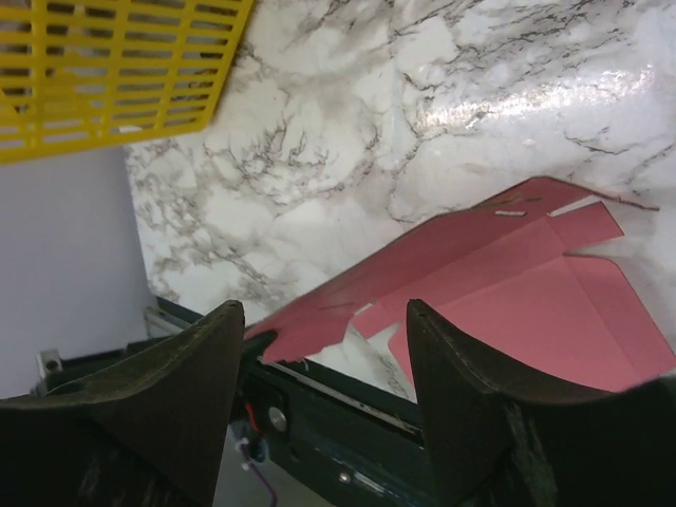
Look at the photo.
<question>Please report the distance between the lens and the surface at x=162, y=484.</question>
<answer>Approx. 3.3 inches</answer>
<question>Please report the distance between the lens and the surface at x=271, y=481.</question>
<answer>Approx. 20.2 inches</answer>
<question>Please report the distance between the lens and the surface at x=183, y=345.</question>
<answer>Approx. 4.0 inches</answer>
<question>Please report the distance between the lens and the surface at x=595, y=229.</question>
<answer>Approx. 8.3 inches</answer>
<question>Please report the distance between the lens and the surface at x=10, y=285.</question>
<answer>Approx. 22.6 inches</answer>
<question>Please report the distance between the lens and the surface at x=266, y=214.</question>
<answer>Approx. 16.2 inches</answer>
